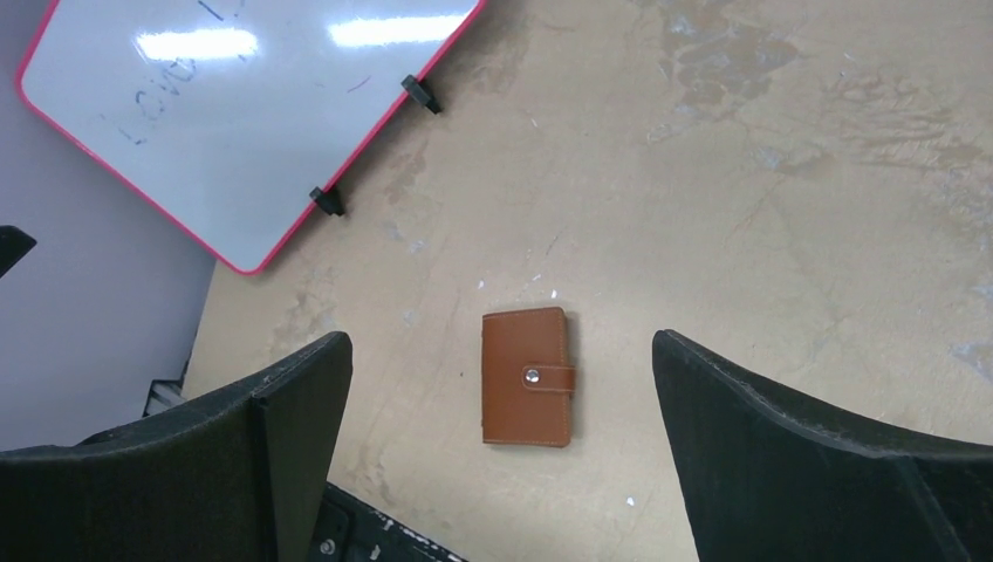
the leather cover located at (526, 403) left/right of gripper	right
end effector approach distance the leather cover located at (526, 403)	9 centimeters
